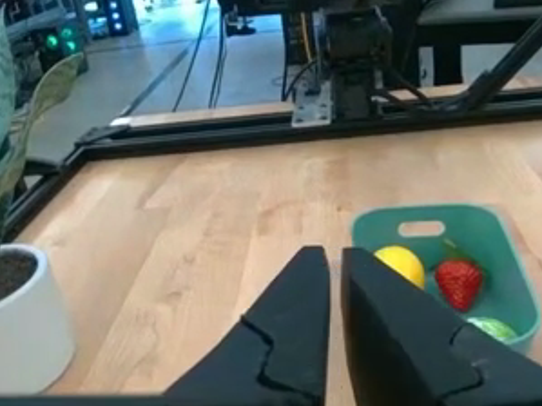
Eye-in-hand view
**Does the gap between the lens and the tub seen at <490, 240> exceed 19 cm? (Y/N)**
Y

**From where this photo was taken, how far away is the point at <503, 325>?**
35.8 cm

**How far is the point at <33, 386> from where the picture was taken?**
39.7 cm

